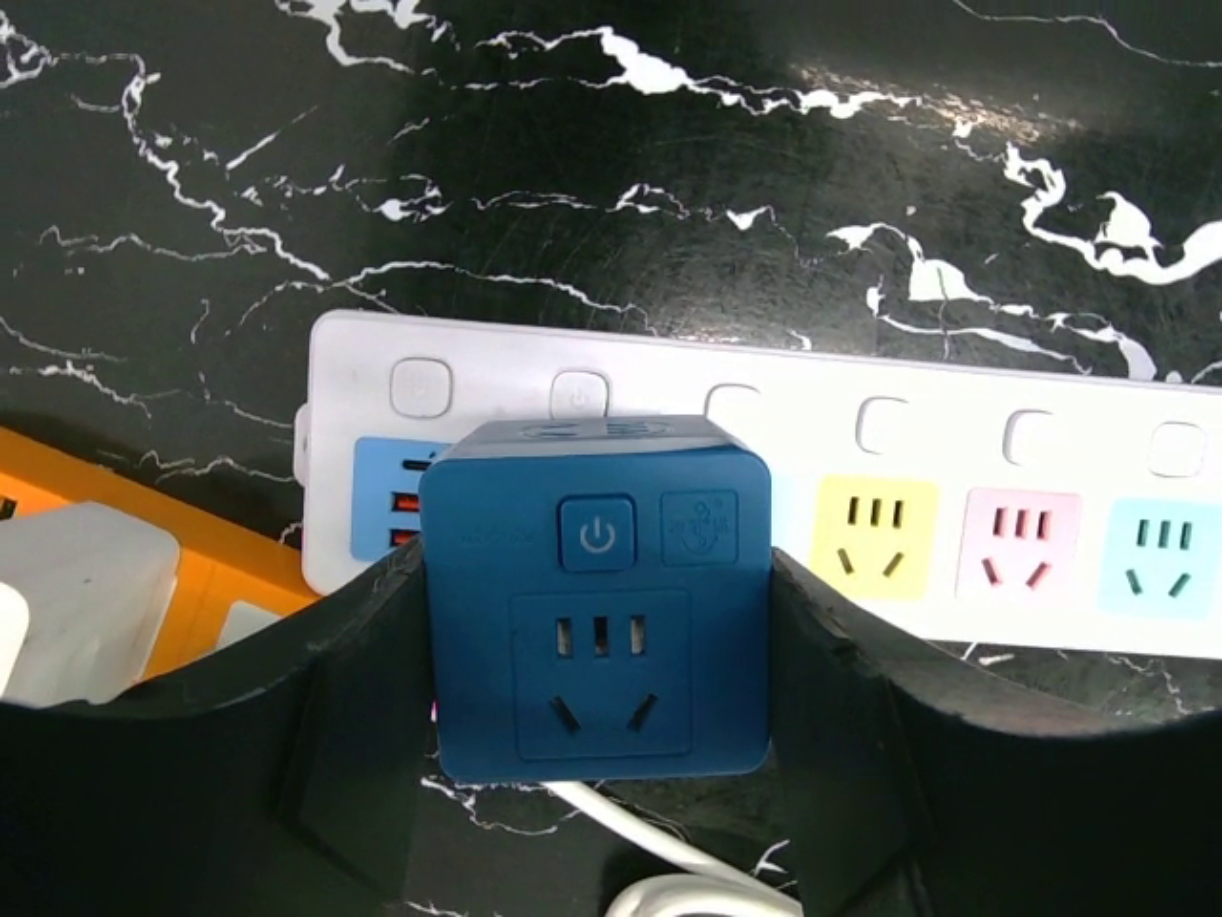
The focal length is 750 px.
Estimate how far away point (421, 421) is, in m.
0.20
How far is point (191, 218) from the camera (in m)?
0.22
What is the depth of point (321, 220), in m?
0.22
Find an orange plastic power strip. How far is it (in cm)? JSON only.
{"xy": [231, 564], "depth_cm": 20.3}
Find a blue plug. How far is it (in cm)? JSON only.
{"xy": [600, 549], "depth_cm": 12.4}
